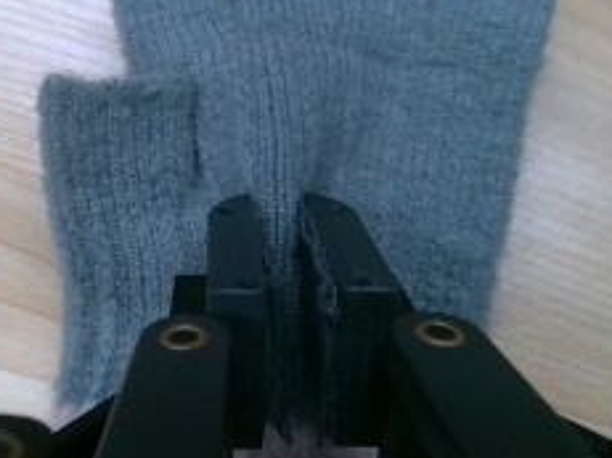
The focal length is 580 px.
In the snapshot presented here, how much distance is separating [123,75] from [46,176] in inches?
1.21

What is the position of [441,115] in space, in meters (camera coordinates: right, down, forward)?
(0.026, -0.023, 0.118)

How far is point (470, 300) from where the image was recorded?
0.108m

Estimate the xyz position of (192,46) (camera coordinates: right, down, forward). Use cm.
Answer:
(-2.3, -3.7, 11.4)

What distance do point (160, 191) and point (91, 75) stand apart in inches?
1.75

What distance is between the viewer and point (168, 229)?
0.348 feet

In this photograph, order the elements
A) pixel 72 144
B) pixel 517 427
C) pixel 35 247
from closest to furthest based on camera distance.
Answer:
pixel 517 427 < pixel 72 144 < pixel 35 247

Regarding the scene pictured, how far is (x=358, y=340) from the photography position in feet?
0.251

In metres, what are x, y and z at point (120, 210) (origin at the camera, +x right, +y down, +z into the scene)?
(-0.035, -0.003, 0.104)

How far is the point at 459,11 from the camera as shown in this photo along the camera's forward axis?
0.123m

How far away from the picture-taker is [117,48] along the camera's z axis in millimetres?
124

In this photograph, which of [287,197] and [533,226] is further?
[533,226]

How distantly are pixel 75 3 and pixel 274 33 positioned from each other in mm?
56

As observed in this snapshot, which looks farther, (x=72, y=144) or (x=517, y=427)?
(x=72, y=144)

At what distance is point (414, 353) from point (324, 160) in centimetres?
5.3

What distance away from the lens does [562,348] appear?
13.1 centimetres

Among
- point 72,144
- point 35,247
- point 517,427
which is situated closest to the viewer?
point 517,427

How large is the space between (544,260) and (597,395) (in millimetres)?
29

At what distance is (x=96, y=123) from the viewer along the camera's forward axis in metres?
0.101

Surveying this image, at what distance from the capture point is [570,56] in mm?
145

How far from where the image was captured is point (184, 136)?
0.357 ft

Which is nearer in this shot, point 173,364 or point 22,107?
point 173,364

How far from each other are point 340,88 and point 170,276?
0.050 m
